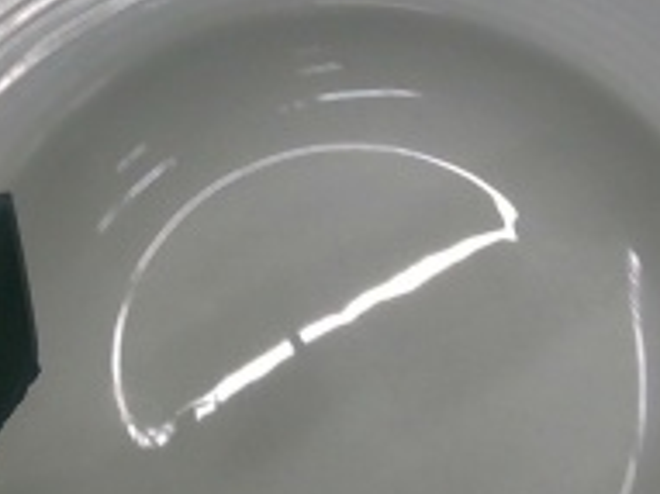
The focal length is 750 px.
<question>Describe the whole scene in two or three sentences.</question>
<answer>The view is a close-up of a smooth grey, rounded surface with curved edges near the top of the frame. A bright white half-circle outline, which looks like reflected light, sits in the middle, with a few shorter streaks around it. A dark angular shape pokes in at the left edge.</answer>
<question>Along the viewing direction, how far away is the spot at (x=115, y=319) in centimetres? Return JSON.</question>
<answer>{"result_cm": 15.0}</answer>
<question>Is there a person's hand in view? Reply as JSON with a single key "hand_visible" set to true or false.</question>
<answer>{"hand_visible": false}</answer>
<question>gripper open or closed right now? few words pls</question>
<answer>Can't tell from this view</answer>
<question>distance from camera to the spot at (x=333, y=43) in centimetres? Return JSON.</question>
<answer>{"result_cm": 16.9}</answer>
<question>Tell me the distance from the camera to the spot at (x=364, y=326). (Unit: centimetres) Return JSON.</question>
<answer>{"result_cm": 15.6}</answer>
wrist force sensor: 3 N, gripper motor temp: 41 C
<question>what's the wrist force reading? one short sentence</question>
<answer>The wrist force sensor reads 3 N.</answer>
